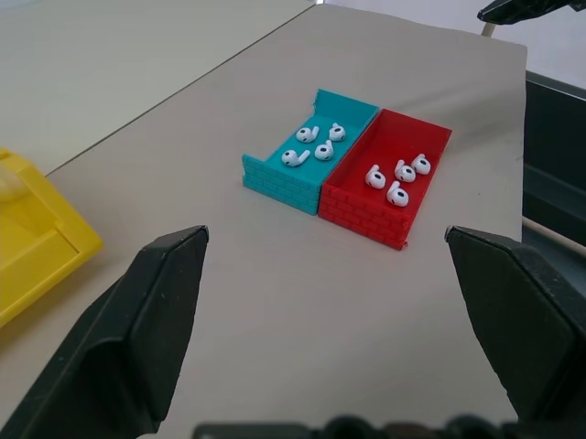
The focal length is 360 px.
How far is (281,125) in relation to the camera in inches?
14.66

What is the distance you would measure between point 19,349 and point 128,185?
0.463 ft

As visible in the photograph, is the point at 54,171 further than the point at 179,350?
Yes

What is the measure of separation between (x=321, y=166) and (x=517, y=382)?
270 mm

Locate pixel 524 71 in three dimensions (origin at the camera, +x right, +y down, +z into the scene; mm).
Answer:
(348, -226, 531)

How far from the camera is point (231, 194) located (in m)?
0.293

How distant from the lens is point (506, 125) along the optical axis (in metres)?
0.412

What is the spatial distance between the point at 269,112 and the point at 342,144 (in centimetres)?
9.2

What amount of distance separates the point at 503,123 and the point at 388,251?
27.0 cm

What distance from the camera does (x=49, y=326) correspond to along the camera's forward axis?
0.202 meters

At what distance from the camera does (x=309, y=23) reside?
60.4 cm

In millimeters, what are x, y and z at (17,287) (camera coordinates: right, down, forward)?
(-145, 35, 188)

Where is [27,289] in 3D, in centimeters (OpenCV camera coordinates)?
(-14.2, 3.7, 19.2)

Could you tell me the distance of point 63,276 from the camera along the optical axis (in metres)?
0.206

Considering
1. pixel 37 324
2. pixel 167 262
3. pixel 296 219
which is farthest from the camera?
pixel 296 219

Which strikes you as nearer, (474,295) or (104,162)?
(474,295)

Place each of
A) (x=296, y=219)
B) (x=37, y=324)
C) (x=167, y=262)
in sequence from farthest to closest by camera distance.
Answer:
(x=296, y=219) → (x=37, y=324) → (x=167, y=262)

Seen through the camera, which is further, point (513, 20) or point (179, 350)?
point (513, 20)

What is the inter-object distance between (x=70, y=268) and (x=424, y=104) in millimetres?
402

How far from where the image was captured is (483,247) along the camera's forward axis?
84 millimetres

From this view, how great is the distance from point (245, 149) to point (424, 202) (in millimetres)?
168

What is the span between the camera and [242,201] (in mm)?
289

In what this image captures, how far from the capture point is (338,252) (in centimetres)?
26.0
